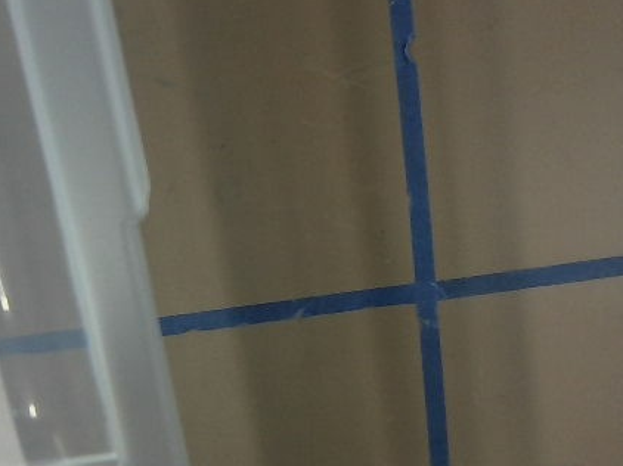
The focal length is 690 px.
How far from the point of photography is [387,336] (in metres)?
0.341

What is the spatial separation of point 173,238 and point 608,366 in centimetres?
22.7

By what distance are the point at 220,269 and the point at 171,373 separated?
0.196 ft

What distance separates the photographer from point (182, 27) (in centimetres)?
30.3

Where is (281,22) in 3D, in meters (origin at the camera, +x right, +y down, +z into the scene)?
(-0.013, -0.093, 0.305)

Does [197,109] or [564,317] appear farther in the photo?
[564,317]

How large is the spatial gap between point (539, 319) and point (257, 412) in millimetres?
148

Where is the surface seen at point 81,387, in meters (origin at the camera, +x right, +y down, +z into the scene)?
(-0.114, 0.077, 0.337)

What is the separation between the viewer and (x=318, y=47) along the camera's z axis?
309mm

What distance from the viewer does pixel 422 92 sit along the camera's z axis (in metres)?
0.316

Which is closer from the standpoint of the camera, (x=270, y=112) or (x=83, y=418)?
(x=270, y=112)

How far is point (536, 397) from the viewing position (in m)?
0.354

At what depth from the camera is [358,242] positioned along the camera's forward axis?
1.082 ft

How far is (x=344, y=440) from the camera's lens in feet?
1.157

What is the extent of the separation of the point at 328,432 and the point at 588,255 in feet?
0.511

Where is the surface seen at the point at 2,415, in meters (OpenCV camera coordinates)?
(-0.155, 0.092, 0.337)

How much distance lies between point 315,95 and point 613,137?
5.54 inches

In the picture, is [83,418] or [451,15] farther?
[83,418]

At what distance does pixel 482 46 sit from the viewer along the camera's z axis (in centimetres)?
31.3

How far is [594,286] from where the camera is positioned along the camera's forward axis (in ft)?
1.123

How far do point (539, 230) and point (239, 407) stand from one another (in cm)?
17.1
